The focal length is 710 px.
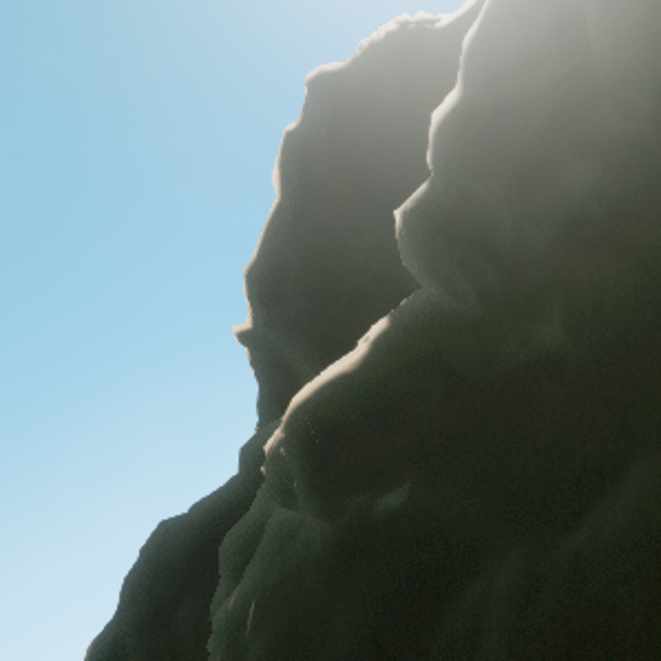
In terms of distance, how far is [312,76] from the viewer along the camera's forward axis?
141ft

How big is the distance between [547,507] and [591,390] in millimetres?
1686

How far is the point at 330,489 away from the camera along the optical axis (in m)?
10.7

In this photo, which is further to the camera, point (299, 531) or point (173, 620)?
point (173, 620)

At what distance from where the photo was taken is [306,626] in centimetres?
1097

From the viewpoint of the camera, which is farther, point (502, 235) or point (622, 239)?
point (502, 235)

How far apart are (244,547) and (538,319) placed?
35.0 ft

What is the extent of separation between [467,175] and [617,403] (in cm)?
367

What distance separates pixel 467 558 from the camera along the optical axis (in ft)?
33.5

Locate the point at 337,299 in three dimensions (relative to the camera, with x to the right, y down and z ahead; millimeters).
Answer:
(507, -1995, 40642)

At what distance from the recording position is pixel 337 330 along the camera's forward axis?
1568 inches

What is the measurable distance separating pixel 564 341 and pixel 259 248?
38.7 meters

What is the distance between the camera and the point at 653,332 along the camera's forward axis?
8772 mm

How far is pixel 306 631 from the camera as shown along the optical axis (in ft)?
35.8

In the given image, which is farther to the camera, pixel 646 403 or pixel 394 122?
pixel 394 122

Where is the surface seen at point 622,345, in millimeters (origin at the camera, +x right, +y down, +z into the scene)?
(3935, 177, 9334)

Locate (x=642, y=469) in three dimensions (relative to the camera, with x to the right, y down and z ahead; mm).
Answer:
(3696, 1591, 8424)

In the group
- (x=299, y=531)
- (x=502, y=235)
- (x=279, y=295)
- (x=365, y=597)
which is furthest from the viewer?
(x=279, y=295)

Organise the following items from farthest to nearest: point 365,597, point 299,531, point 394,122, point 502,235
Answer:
point 394,122, point 299,531, point 365,597, point 502,235

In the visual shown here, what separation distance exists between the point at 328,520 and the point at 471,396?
9.41ft

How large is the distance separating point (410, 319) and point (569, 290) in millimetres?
2444

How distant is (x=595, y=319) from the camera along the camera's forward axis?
944cm

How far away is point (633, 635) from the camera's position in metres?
7.07
